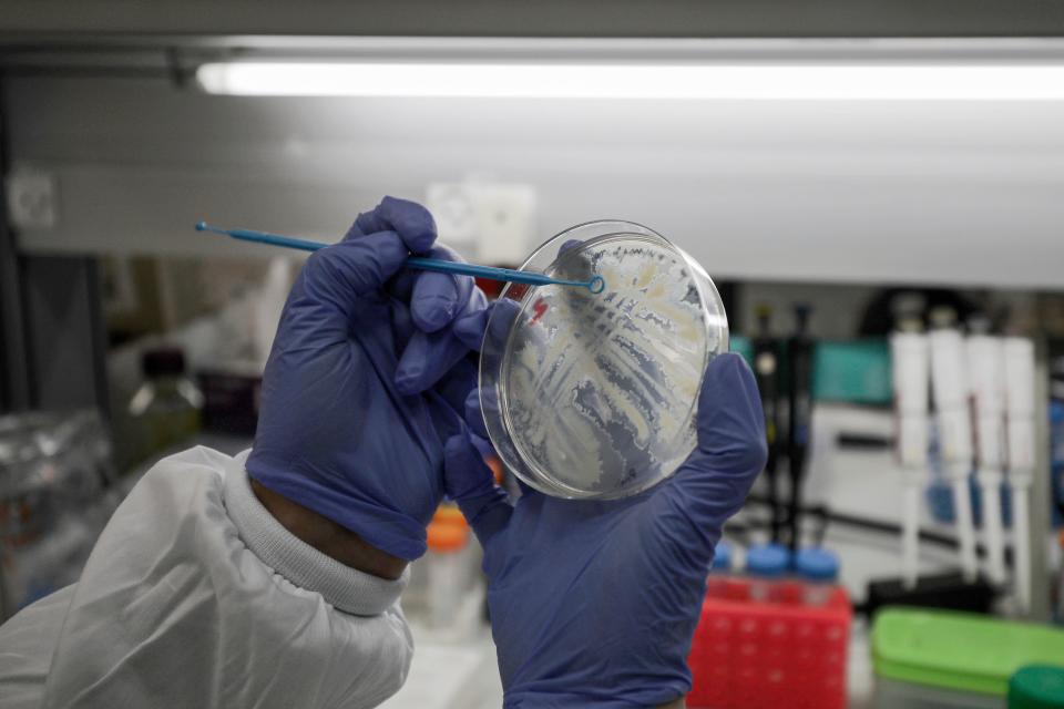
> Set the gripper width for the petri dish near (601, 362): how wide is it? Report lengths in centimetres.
~9.5 cm
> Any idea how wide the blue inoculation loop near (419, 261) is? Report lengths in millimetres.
~4 mm
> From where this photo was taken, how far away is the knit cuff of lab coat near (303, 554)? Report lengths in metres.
~0.487 m
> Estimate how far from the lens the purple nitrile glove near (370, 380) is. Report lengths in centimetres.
~50.9 cm
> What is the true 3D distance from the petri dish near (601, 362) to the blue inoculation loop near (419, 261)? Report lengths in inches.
~2.8 in
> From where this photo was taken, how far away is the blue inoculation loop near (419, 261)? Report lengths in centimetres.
~49.7 cm
